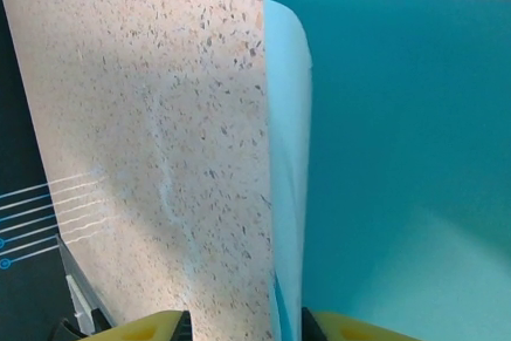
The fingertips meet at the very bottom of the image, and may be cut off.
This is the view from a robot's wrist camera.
From fingertips to the light-blue paper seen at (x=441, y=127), what's the distance? Use centimetres.
Answer: 6.0
